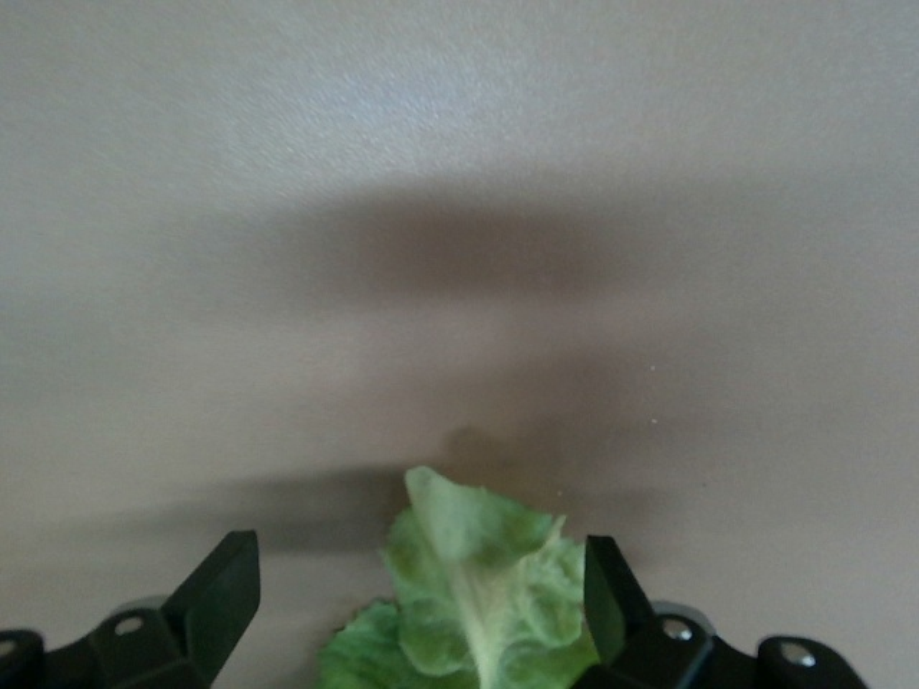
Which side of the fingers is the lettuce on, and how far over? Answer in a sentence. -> To line the gripper up with the lettuce, it needs to move 1.6 cm to the right.
